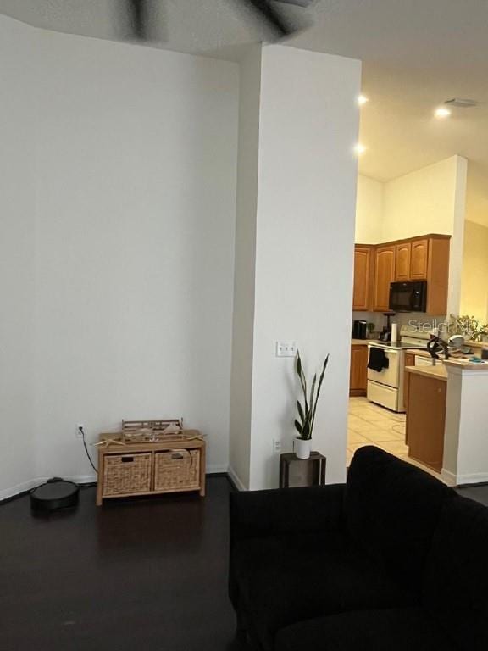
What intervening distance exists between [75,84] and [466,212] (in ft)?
21.6

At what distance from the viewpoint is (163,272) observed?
12.2 feet

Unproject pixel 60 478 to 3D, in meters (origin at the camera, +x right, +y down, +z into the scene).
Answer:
(-1.39, 1.16, 3.61)

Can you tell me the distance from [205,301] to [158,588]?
2.10 metres

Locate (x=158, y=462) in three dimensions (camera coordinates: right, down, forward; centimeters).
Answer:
(-61, 98, 341)

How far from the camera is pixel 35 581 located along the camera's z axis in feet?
7.91

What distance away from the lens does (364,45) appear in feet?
10.6

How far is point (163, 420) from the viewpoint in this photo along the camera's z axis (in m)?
3.76

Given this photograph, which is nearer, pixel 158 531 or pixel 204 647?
pixel 204 647

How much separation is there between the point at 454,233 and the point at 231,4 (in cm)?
430

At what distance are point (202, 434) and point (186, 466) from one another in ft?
1.23

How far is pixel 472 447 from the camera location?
3818 mm

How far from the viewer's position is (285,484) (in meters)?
3.22

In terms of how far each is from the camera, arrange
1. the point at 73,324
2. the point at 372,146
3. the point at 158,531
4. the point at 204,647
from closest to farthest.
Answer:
the point at 204,647 < the point at 158,531 < the point at 73,324 < the point at 372,146

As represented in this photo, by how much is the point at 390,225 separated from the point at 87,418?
5.72 m

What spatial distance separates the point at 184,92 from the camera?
12.1 ft

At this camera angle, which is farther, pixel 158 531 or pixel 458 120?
pixel 458 120

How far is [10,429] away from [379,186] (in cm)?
657

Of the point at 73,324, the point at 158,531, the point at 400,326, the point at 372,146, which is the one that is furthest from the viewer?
the point at 400,326

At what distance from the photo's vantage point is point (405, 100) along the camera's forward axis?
444 cm

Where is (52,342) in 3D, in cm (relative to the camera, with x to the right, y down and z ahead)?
(-142, 13, 354)

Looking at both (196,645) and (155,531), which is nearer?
(196,645)

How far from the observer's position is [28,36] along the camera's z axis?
3342 millimetres
